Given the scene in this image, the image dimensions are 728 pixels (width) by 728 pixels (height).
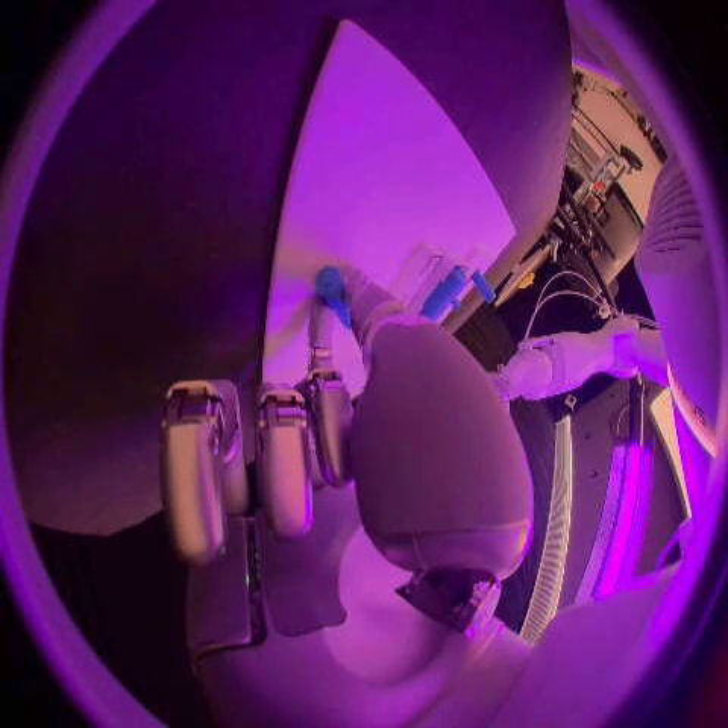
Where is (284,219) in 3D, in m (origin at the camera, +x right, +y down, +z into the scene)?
(-0.031, -0.049, 0.075)

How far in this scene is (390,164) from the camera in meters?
0.081

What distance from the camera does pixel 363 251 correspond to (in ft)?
0.389

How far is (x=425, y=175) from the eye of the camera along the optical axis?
0.096 metres

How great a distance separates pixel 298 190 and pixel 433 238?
0.121 meters

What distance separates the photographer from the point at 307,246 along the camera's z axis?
93 mm

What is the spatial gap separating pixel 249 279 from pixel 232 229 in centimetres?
2.5

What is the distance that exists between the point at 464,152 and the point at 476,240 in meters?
0.127

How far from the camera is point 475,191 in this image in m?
0.129

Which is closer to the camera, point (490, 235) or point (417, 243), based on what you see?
point (417, 243)

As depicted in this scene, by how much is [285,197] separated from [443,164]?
0.095 metres

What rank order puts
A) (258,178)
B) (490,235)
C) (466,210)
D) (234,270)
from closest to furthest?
(258,178), (234,270), (466,210), (490,235)

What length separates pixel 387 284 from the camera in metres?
0.165

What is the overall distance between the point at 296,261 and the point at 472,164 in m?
0.131

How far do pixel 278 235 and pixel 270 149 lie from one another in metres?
0.031

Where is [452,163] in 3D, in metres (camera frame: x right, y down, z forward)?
(0.059, -0.101, 0.096)

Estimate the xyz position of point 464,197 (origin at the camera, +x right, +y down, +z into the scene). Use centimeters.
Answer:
(8.4, -10.5, 12.8)

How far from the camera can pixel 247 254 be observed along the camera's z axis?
79mm

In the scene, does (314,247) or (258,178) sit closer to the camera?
(258,178)

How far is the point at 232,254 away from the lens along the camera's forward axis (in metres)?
0.074

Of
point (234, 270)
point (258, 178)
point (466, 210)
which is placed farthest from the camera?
point (466, 210)

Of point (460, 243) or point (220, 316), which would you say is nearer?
point (220, 316)

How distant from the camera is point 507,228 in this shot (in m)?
0.228
